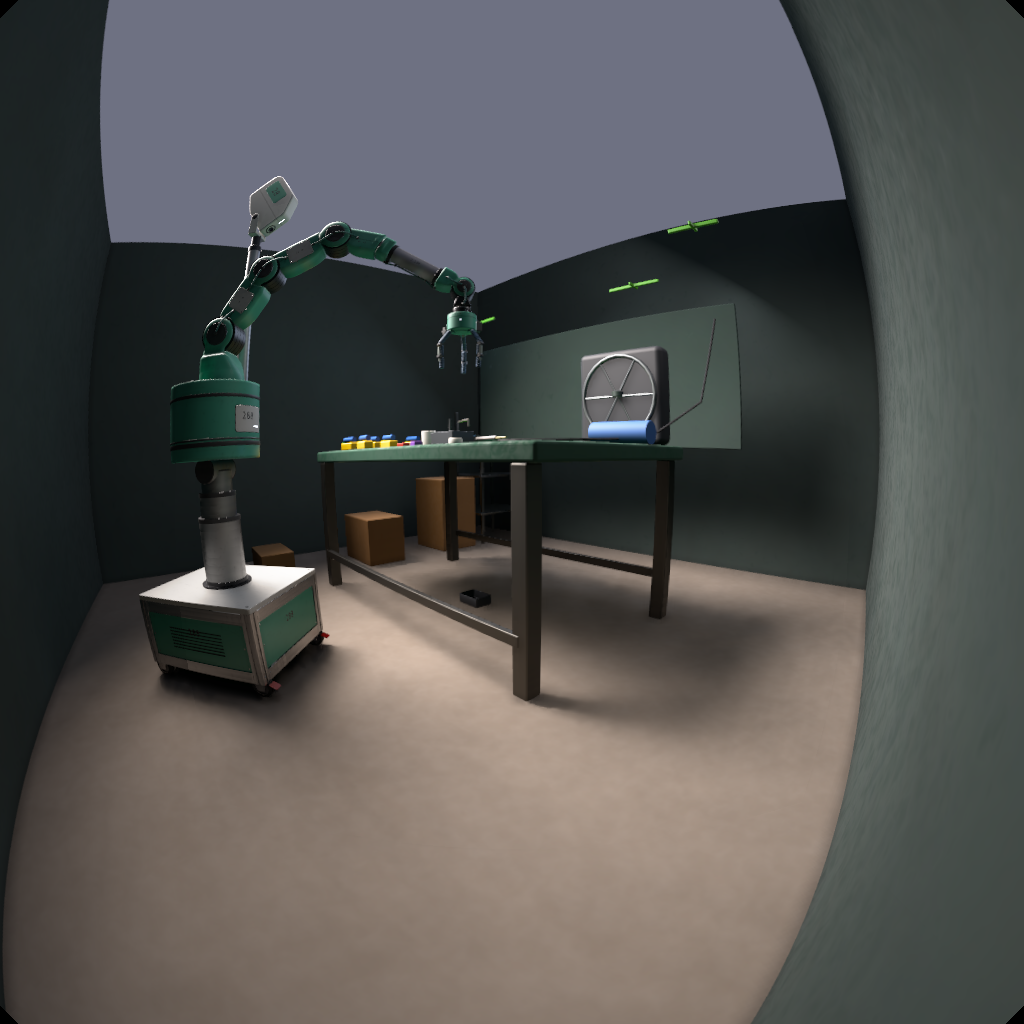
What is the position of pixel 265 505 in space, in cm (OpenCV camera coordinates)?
(-186.1, -4.9, 287.4)

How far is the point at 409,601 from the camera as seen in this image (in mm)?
2133

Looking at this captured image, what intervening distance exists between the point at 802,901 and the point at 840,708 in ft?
2.477

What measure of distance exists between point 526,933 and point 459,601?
172.6 centimetres

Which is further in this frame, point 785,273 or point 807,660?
point 785,273

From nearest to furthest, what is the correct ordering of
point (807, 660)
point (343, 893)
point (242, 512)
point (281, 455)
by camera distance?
point (343, 893) → point (807, 660) → point (242, 512) → point (281, 455)

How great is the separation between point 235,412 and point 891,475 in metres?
2.312

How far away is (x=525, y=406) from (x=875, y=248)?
2.371 m

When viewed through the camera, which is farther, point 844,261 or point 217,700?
point 844,261

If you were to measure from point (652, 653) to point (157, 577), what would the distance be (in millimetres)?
3115

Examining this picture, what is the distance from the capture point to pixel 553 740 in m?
1.032

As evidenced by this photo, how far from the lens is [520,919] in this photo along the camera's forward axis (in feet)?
1.612

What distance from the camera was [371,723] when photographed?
1.085 metres

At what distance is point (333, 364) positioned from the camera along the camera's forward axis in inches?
123.28

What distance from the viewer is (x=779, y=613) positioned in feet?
5.816

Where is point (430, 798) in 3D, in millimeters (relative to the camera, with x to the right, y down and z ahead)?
(-183, 645, 805)

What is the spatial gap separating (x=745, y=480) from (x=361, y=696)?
8.065 feet

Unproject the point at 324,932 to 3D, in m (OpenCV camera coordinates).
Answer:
(-0.312, 0.701, 0.417)

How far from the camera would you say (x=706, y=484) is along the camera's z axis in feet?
8.738

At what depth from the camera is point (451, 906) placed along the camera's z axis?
0.516 metres

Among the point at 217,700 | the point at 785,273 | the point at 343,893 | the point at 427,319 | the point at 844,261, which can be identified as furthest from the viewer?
the point at 427,319

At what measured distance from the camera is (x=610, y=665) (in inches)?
56.83

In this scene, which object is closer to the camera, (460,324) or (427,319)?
(460,324)
